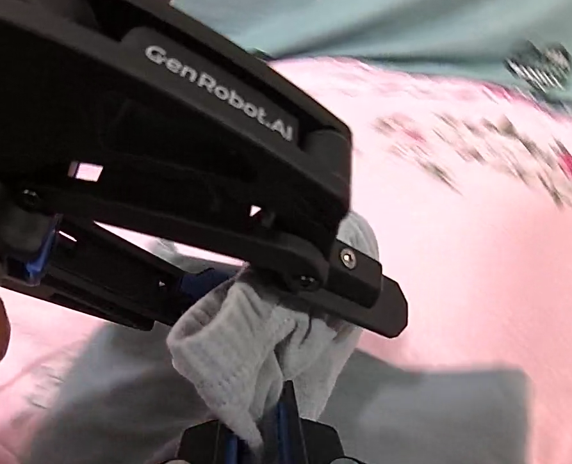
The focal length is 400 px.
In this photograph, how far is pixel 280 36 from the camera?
65.4 centimetres

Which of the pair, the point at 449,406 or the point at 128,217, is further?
the point at 449,406

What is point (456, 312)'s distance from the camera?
274 millimetres

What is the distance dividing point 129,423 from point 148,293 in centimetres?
12.4

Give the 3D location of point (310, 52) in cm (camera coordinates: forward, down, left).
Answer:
(65.8, -32.5, -4.8)

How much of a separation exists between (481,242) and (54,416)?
377mm

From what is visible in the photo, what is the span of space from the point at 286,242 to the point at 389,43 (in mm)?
668

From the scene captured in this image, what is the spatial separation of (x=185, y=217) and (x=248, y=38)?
2.281 feet

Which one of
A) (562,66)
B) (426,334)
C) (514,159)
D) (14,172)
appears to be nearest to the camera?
(14,172)

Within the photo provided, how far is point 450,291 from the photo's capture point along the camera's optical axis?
0.291 metres

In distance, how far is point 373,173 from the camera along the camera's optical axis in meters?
0.429

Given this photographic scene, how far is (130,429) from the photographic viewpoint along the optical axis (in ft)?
0.652

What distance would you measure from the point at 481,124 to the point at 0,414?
665 mm

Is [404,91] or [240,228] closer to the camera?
[240,228]

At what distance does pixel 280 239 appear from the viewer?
0.095 meters

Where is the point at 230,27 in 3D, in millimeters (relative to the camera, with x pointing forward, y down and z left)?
(668, -391, 97)

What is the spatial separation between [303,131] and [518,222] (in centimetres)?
36.4

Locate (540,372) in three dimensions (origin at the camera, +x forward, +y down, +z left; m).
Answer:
(0.225, 0.091, -0.184)

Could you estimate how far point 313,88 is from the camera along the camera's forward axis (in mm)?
625

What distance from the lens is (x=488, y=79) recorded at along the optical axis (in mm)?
621

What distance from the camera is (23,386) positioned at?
0.736 ft

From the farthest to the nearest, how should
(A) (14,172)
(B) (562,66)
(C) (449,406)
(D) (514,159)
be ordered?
(B) (562,66) → (D) (514,159) → (C) (449,406) → (A) (14,172)

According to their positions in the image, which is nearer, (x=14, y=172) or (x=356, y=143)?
(x=14, y=172)
